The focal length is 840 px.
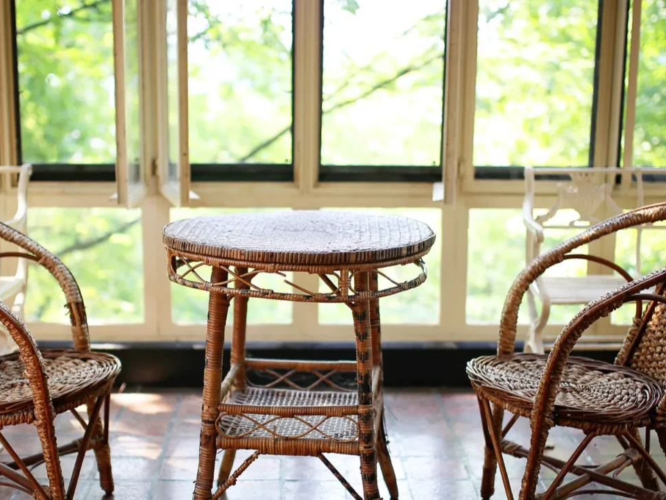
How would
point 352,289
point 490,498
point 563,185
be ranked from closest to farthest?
point 352,289 → point 490,498 → point 563,185

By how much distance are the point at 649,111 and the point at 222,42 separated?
1842 millimetres

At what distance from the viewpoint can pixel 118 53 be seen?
9.21 feet

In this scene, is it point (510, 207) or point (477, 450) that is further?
point (510, 207)

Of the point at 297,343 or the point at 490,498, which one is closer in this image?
the point at 490,498

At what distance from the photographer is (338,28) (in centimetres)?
358

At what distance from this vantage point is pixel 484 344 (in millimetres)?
3685

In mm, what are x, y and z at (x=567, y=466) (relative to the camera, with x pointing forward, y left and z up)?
(2155, -592, -546)

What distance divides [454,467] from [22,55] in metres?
2.39

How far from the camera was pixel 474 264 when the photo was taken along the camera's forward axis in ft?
12.5

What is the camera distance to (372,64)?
3600 millimetres

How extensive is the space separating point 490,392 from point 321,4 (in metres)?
1.99

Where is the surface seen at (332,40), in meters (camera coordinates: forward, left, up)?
(3.59, 0.00, 0.89)

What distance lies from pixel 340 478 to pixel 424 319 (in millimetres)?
1669

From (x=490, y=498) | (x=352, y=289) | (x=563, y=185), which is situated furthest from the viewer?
(x=563, y=185)

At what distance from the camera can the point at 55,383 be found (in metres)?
2.22

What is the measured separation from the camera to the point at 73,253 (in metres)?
3.76

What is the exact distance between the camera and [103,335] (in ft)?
12.0

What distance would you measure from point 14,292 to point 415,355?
5.42 ft

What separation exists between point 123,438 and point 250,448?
102cm

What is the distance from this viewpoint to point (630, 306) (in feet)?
12.7

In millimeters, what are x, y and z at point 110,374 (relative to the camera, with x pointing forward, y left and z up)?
(2286, 606, -339)

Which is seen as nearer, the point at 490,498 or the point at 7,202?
the point at 490,498
